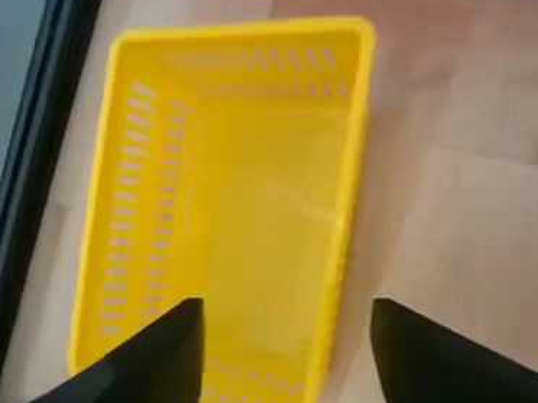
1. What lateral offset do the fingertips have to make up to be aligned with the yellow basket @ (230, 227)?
0.019 metres to the left
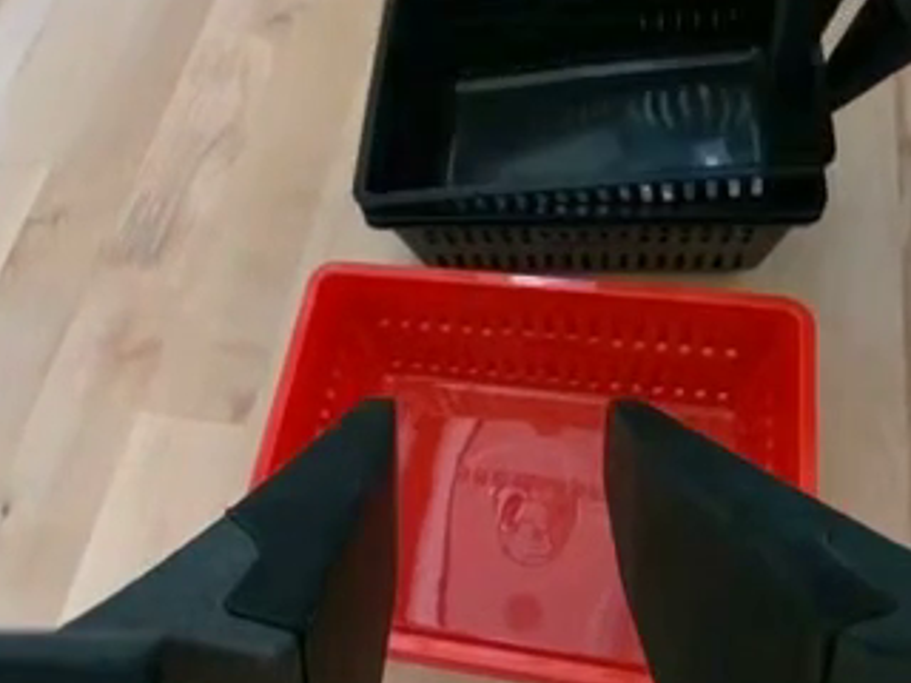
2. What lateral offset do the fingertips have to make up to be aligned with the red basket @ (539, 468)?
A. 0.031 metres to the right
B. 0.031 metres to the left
A. 0.031 metres to the right
